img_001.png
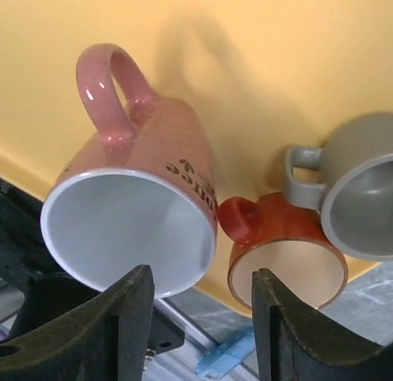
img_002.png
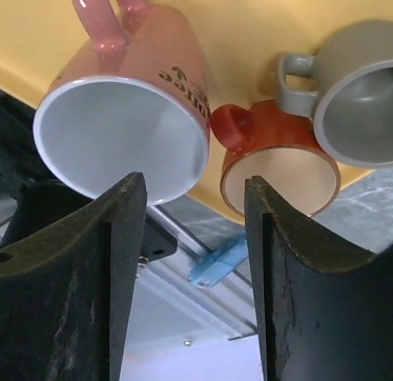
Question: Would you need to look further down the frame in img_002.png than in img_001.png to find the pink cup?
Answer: No

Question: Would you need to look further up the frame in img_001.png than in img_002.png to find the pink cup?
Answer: No

